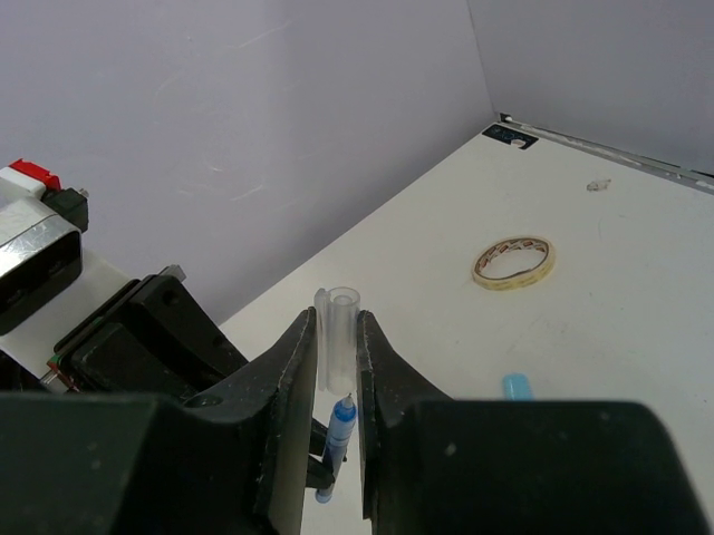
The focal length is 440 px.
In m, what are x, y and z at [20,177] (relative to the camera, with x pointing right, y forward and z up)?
(-0.140, 0.179, 0.040)

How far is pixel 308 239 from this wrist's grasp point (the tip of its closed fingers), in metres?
0.661

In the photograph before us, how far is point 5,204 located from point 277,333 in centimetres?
51.6

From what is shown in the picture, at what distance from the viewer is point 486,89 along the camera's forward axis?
817 mm

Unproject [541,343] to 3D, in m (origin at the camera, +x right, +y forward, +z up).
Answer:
(0.208, 0.490, -0.079)

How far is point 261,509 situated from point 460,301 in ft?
1.736

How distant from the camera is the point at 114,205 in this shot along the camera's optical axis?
2.049 ft

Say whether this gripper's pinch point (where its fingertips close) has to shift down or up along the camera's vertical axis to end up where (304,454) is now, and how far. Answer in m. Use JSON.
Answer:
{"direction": "down", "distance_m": 0.026}

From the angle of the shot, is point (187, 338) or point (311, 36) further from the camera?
point (311, 36)

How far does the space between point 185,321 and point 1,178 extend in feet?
0.307

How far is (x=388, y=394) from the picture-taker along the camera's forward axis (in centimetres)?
8.0

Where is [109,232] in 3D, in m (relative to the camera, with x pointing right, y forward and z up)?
(-0.365, 0.639, 0.061)

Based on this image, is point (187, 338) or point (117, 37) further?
point (117, 37)

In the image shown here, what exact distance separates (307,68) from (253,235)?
0.281 meters

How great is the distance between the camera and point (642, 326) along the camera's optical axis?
0.458m

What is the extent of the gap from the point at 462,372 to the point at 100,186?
0.544 m

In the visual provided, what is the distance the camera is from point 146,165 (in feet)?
2.028

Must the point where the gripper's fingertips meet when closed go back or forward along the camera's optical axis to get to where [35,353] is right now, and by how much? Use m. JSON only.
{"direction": "forward", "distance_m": 0.032}

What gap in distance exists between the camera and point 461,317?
0.558 meters

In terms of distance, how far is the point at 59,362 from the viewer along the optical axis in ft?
0.575

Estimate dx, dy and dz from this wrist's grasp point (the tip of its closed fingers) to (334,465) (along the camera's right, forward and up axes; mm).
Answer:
(-4, 44, -68)

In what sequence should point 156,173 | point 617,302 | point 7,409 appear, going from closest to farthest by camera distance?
point 7,409 < point 617,302 < point 156,173

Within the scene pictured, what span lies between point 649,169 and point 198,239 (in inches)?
26.67

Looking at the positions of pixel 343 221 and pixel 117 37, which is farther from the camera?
pixel 343 221

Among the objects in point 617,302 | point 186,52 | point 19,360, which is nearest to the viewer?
point 19,360

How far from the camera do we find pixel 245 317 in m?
0.735

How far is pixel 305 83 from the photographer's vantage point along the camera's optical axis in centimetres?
66.2
